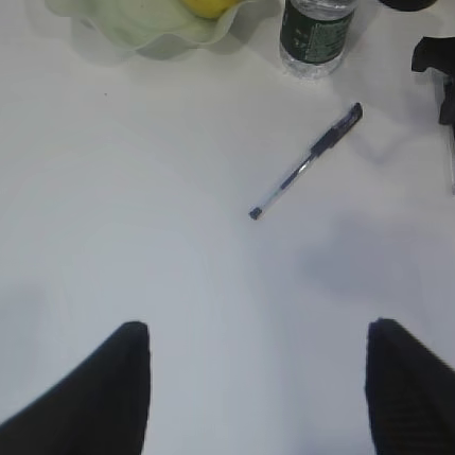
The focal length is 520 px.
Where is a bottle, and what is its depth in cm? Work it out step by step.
Pixel: (319, 9)
Edge pixels: (282, 22), (346, 32)
Span in the image = √((346 - 282)² + (32 - 22)²) = 65 px
Real span ≈ 5.6 cm
Distance from the camera = focal length · real span / span in the image = 520 · 5.6 / 65 = 44.8 cm
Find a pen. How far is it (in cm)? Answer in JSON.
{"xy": [338, 130], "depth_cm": 47.2}
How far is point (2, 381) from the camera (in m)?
0.389
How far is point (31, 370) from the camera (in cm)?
39.3
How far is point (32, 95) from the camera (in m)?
0.474
